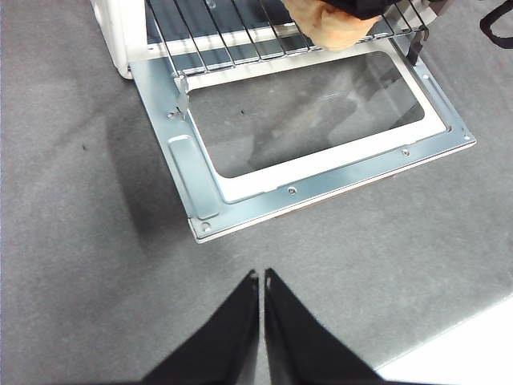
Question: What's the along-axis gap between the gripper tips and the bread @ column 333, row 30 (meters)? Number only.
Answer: 0.196

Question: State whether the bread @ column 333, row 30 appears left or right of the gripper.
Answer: right

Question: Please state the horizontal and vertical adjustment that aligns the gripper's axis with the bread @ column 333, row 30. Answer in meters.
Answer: right: 0.055; up: 0.091

